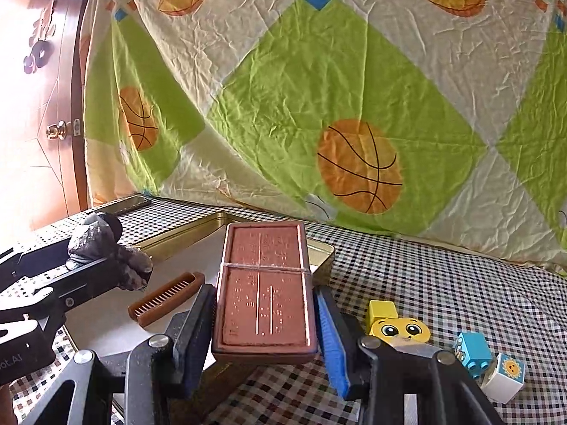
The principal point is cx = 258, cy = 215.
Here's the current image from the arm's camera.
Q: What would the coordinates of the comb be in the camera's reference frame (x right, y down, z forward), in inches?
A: -4.0, 3.2, 10.1
